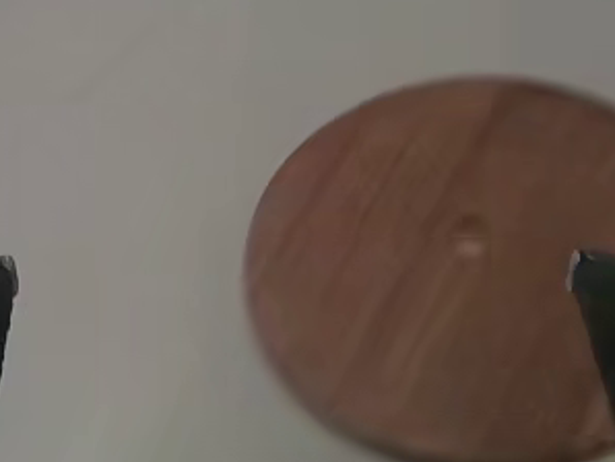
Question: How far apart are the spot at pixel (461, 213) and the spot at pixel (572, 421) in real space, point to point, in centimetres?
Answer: 6.7

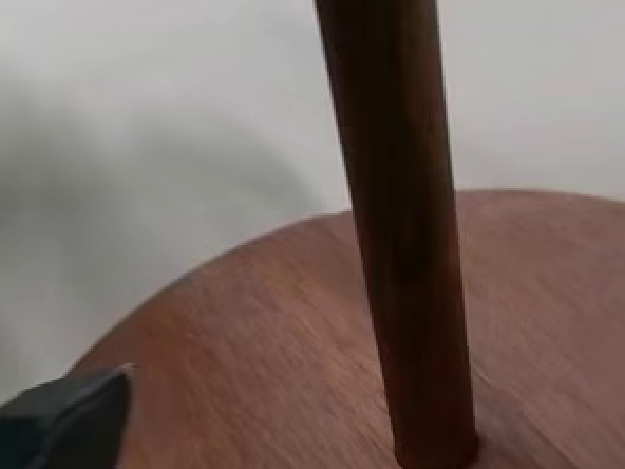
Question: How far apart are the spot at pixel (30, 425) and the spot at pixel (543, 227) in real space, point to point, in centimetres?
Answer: 11.3

